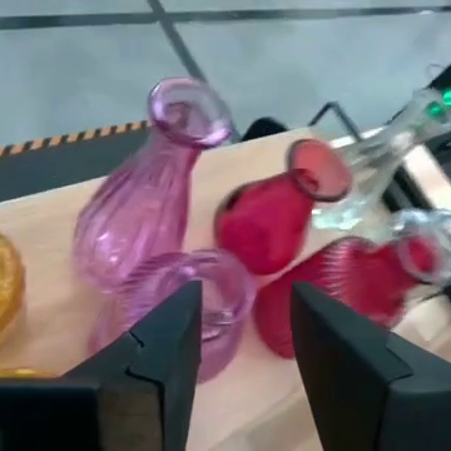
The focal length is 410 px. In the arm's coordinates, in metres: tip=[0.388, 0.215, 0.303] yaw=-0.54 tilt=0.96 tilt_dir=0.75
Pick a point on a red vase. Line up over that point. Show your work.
Red vase: pixel (263, 214)
Spot straight below the gripper: (132, 396)
Error right in the image ≈ 0.063 m
Error up in the image ≈ 0.108 m
Image right, in the arm's axes = (cos(yaw), sin(yaw)) = (cos(-0.54), sin(-0.54)) = (0.858, -0.514)
Image up, in the arm's axes = (-sin(yaw), cos(yaw)) = (0.514, 0.858)
Move = error right · image right + error up · image up = 0.063 · (0.858, -0.514) + 0.108 · (0.514, 0.858) = (0.110, 0.060) m
Target = tip + move = (0.388, 0.215) + (0.110, 0.060) = (0.498, 0.275) m
Length of the move = √(0.110² + 0.060²) = 0.125 m
Lined up before moving (within 0.02 m)? 0.125 ≥ 0.02, so no
